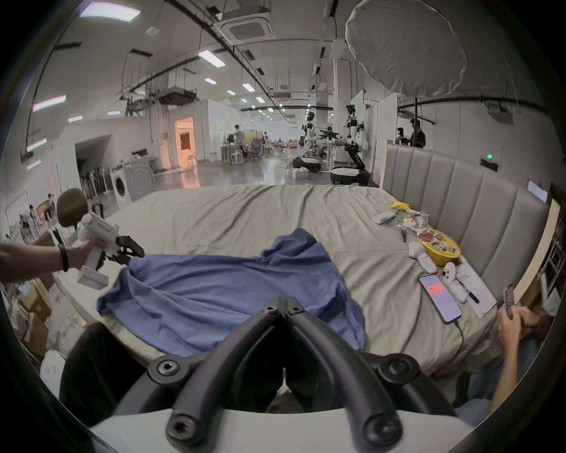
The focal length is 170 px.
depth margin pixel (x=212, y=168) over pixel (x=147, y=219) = 181.7 in
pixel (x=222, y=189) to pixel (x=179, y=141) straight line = 293.8 in
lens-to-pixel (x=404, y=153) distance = 30.1 in
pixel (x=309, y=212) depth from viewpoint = 29.2 in
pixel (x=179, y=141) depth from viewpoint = 237.1 in
